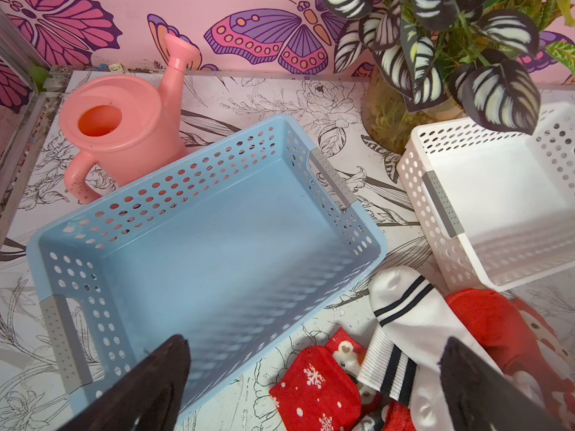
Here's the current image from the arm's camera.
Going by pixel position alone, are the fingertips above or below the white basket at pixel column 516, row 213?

Below.

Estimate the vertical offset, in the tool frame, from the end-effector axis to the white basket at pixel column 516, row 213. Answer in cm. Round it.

Down by 11 cm.

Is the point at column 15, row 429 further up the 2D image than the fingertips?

No.

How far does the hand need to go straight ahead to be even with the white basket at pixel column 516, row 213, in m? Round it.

0.30 m.

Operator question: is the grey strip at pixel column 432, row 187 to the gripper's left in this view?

No.

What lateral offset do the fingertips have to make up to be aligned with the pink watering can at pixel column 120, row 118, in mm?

Left by 205 mm.

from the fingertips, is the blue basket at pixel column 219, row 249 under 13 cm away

No.

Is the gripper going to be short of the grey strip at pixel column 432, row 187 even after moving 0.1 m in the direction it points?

Yes.

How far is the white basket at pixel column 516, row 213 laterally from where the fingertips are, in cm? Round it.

Right by 32 cm.

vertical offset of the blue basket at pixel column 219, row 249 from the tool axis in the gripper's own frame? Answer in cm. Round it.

Down by 11 cm.

